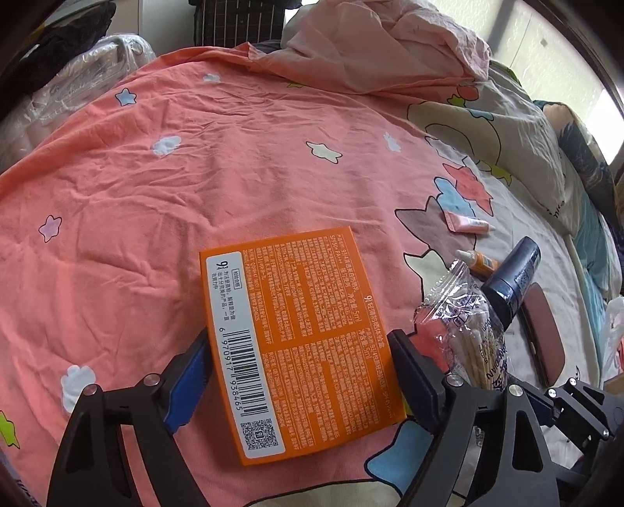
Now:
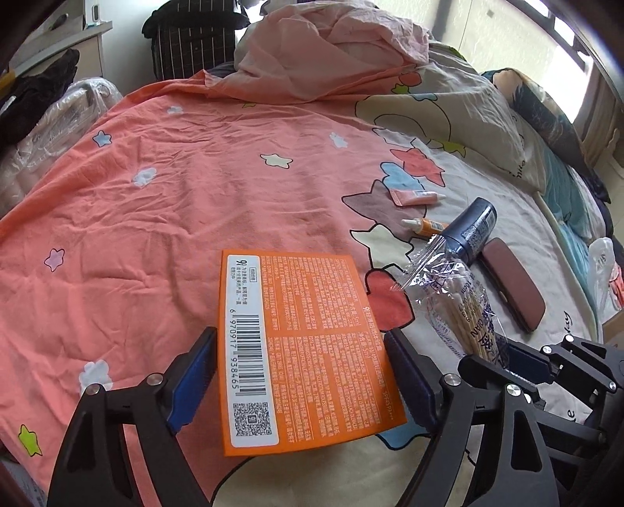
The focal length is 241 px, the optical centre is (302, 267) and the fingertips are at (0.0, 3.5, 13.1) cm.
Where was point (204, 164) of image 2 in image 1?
[238, 141]
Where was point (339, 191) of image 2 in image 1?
[393, 202]
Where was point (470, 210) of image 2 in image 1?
[519, 250]
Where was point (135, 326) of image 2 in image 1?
[131, 334]
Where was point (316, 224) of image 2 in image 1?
[367, 240]
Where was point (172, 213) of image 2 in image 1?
[193, 194]
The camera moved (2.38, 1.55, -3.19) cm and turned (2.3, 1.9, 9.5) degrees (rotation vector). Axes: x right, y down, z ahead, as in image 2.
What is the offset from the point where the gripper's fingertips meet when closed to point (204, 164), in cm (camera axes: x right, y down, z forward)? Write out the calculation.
Match in image 1: (238, 141)
Lens distortion: too large to triangulate
Depth by eye ≈ 22.2 cm
Right of the camera ≈ -10.4 cm
Down from the camera ≈ -10.9 cm
From the fingertips = (right, down, depth) - fingertips = (-10.4, -10.9, 22.2) - (0.0, 3.5, 13.1) = (-10.4, -14.4, 9.1) cm
Would the fingertips close on that exact spot? no
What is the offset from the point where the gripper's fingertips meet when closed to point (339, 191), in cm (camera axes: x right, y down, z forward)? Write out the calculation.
Match in image 1: (393, 202)
Lens distortion: too large to triangulate
Depth by eye ≈ 21.8 cm
Right of the camera ≈ 3.5 cm
Down from the camera ≈ -7.2 cm
From the fingertips = (right, down, depth) - fingertips = (3.5, -7.2, 21.8) - (0.0, 3.5, 13.1) = (3.5, -10.7, 8.7) cm
Would the fingertips close on that exact spot? no
